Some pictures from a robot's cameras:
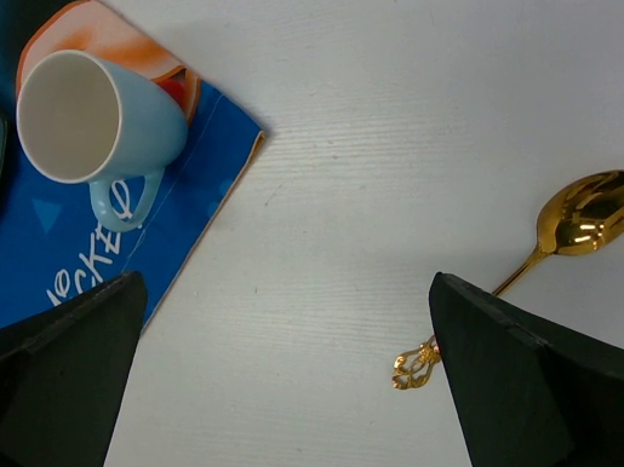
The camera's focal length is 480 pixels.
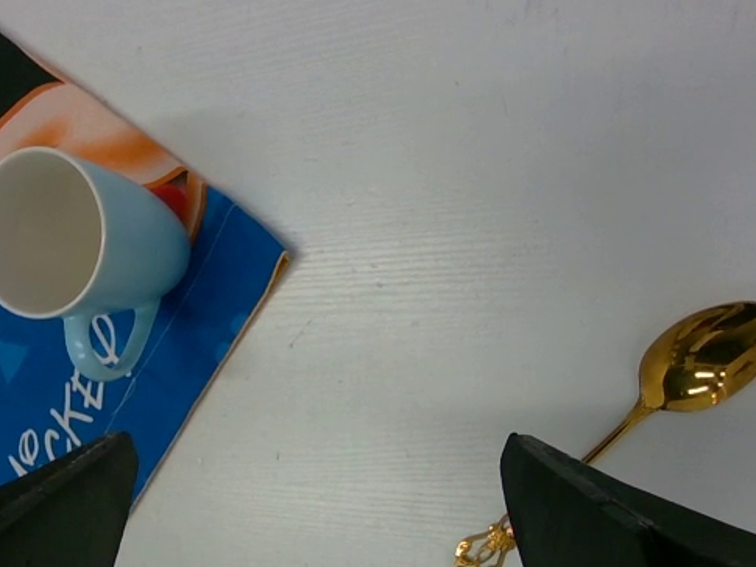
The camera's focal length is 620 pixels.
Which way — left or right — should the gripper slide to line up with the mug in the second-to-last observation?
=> left
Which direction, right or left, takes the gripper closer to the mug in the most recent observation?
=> left
